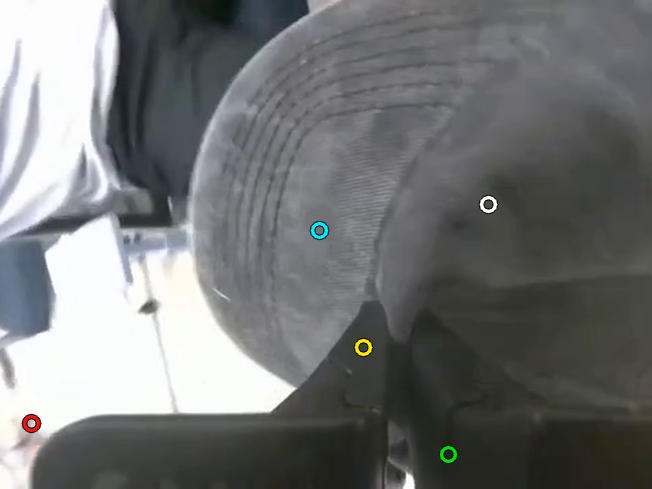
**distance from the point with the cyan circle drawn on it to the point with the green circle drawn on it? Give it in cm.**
8 centimeters

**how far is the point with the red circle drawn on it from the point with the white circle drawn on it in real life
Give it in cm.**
298 centimeters

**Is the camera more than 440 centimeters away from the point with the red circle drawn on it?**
no

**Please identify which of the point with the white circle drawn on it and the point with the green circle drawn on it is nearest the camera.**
the point with the green circle drawn on it

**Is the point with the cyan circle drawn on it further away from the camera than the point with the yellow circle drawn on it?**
yes

